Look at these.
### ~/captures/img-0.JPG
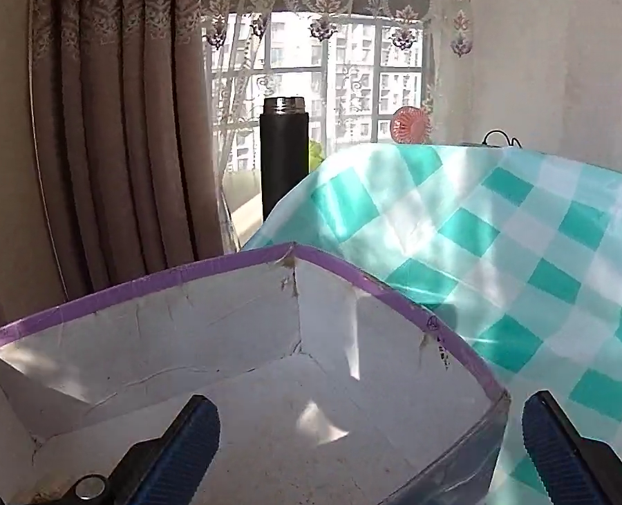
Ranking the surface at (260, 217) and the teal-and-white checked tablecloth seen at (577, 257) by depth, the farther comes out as the surface at (260, 217).
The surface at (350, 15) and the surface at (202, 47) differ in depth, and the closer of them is the surface at (202, 47).
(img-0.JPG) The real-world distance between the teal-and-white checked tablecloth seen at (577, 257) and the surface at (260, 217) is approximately 0.537 metres.
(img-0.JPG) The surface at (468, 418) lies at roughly 0.215 metres from the camera.
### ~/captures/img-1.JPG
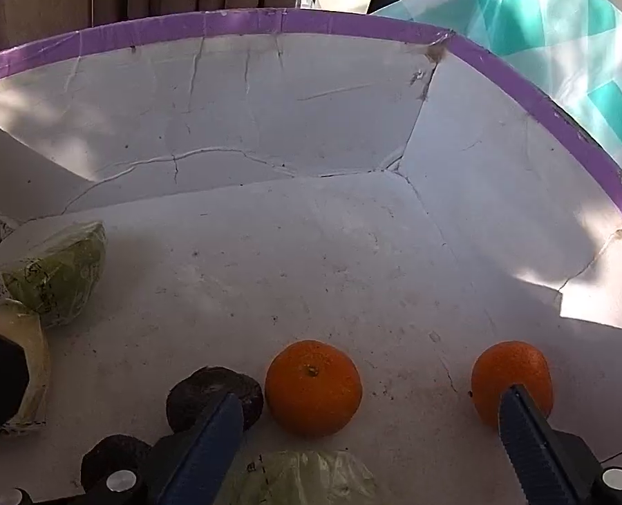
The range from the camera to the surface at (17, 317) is 0.160 metres.
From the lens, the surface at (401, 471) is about 0.172 metres away.
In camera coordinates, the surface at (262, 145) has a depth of 0.268 metres.
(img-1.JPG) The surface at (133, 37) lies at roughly 0.190 metres from the camera.
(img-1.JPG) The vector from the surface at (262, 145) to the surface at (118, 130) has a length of 0.092 metres.
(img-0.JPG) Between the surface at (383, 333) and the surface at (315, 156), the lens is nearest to the surface at (383, 333).
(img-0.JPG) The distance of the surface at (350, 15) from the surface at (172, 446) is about 1.201 metres.
